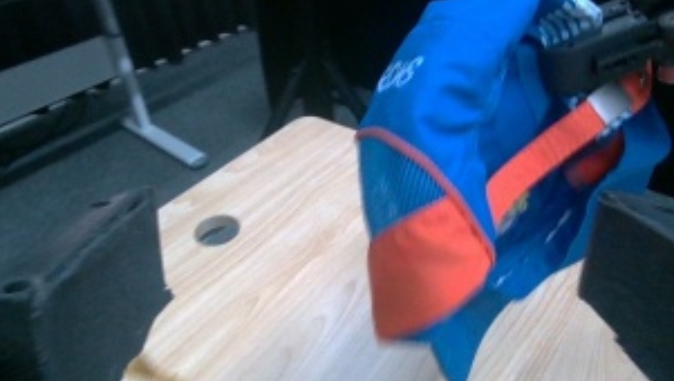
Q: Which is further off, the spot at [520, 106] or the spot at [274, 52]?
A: the spot at [274, 52]
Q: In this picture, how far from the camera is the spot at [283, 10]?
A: 1.51 m
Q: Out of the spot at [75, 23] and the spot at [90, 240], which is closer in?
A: the spot at [90, 240]
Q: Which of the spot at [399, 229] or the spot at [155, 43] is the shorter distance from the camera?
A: the spot at [399, 229]
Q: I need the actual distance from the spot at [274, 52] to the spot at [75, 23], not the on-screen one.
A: 0.93 m
